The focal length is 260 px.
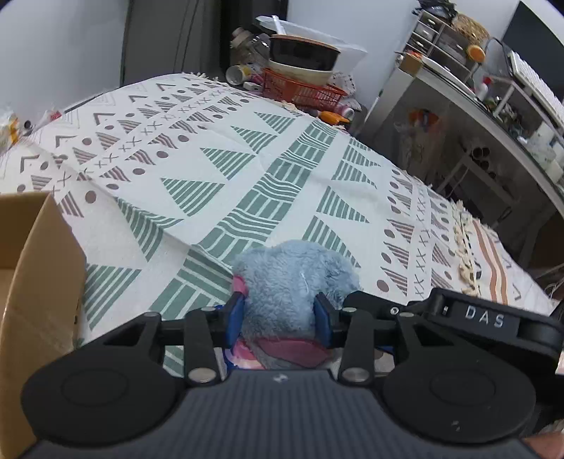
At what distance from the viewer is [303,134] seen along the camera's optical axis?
45.0 cm

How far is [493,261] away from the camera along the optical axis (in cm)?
37.9

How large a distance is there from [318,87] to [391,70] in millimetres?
443

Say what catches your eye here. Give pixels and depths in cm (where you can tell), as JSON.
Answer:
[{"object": "fluffy light-blue plush toy", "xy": [293, 282], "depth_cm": 14.4}, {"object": "patterned tablecloth", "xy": [247, 148], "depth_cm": 37.1}, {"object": "red basket", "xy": [300, 88], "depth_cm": 50.4}, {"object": "open cardboard box", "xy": [39, 282]}]

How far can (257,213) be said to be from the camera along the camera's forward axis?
0.961ft

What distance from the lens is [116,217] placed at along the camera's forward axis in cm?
22.8

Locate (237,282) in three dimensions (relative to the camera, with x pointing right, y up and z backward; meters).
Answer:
(-0.025, -0.028, -0.155)

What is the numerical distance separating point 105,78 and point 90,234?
146.4 centimetres

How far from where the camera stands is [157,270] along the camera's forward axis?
0.702ft

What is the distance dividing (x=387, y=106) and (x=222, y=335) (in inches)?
23.76

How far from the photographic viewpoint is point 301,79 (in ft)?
1.603

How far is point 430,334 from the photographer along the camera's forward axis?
7.9 cm

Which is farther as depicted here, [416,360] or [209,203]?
[209,203]

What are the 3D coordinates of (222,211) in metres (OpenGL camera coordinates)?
(-0.062, 0.027, -0.283)

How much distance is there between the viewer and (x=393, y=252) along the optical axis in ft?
1.040

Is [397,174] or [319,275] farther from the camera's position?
[397,174]

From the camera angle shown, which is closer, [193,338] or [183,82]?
[193,338]

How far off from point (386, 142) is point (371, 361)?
3.053 ft
